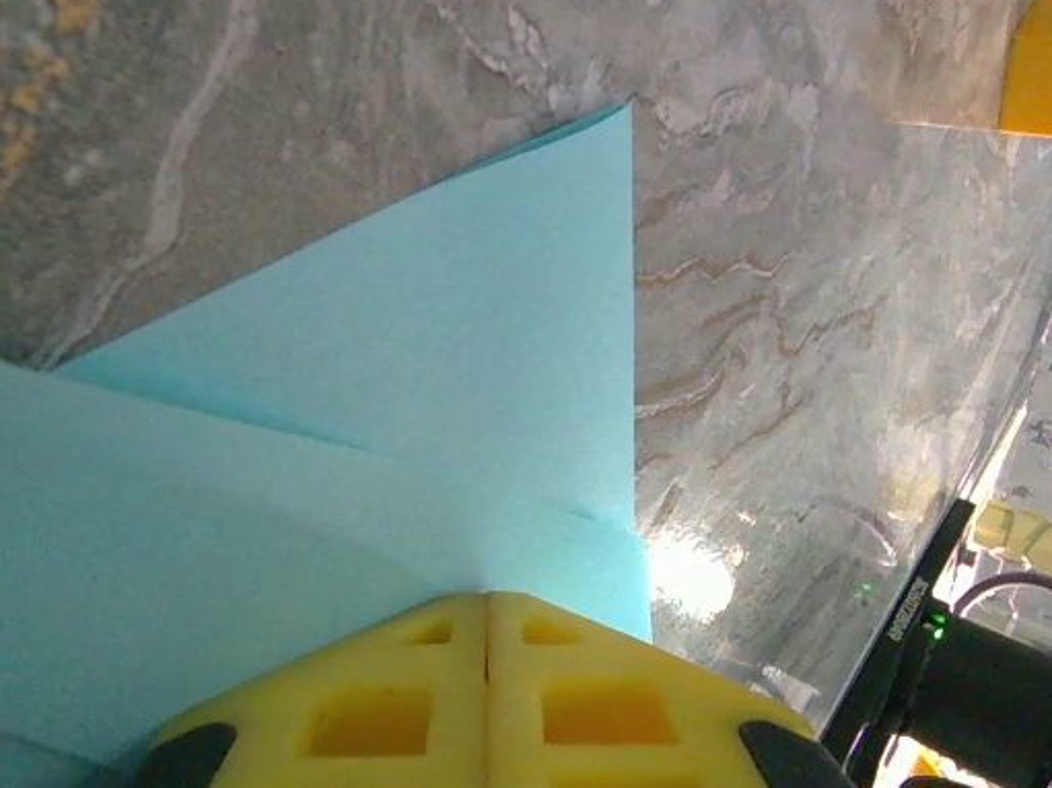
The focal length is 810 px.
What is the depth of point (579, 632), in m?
0.079
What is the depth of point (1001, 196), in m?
0.285
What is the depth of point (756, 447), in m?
0.157
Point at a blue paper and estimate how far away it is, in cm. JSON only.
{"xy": [50, 560], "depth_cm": 5.4}
